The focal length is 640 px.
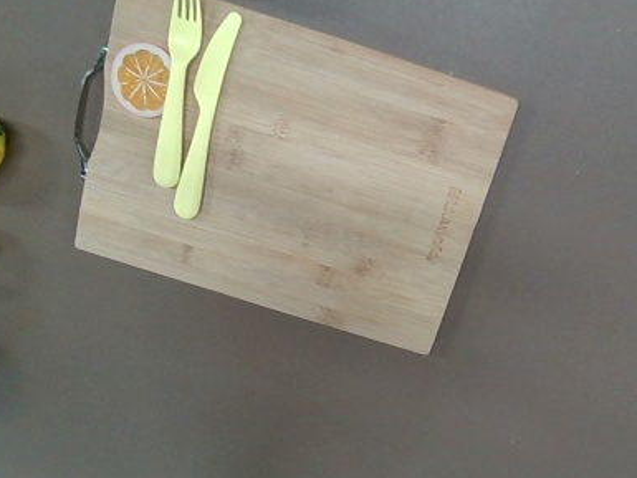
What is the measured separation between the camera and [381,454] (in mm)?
618

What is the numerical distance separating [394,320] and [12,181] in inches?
14.10

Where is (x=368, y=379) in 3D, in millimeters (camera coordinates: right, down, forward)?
(48, 133, 601)

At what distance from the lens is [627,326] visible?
54.9cm

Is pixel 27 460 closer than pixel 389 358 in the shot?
No

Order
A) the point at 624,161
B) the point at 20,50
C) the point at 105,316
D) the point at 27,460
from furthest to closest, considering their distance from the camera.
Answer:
the point at 27,460, the point at 105,316, the point at 20,50, the point at 624,161

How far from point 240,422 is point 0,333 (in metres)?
0.240

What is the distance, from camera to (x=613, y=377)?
1.846 feet

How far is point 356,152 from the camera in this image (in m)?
0.539

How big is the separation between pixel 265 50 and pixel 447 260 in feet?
0.752

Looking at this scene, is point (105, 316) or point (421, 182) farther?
point (105, 316)

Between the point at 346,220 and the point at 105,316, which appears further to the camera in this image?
the point at 105,316

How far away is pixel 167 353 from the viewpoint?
0.625 m

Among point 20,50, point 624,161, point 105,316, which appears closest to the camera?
point 624,161

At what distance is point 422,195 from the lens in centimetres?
53.8

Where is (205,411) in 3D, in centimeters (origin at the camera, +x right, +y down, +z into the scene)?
(-10.7, 16.7, 63.4)

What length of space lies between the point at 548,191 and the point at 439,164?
0.099 m

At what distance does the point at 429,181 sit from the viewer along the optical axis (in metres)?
0.534

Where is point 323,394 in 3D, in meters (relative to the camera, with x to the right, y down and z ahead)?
(0.006, 0.148, 0.611)

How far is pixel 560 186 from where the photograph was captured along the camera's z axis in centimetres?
53.0

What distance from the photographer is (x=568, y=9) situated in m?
0.496

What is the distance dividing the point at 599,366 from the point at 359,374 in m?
0.224

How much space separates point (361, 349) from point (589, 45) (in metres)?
0.330
